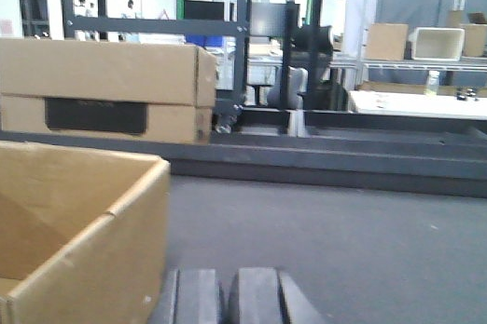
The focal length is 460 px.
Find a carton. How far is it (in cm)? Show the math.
Position in the image: (104, 89)
Edges: (103, 136), (107, 42)
Apparent size = sqrt((107 - 103)^2 + (136 - 42)^2) = 94 px
Real size ≈ 21.2 cm
Depth = focal length * real size / apparent size = 460 * 21.2 / 94 = 103.7 cm
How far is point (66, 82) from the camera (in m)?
1.052
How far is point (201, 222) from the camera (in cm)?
82.0
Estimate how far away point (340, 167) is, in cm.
98.6
